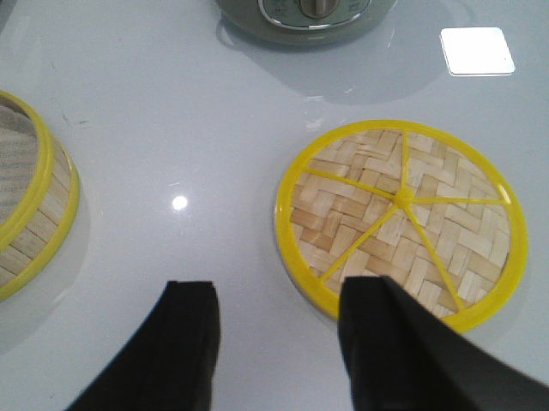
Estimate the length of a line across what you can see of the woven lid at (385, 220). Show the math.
Actual size ≈ 21.8 cm
Endpoints: (277, 209), (526, 235)
Size in the image = √((526 - 277)² + (235 - 209)²) = 250 px
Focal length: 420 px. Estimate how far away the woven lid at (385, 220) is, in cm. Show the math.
Depth = focal length · actual size / size in the image = 420 · 21.8 / 250 = 36.6 cm
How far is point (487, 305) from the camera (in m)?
0.34
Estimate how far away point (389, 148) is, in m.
0.41
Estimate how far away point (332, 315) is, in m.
0.34
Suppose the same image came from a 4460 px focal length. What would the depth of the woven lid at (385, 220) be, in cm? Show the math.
Depth = focal length · actual size / size in the image = 4460 · 21.8 / 250 = 388.9 cm
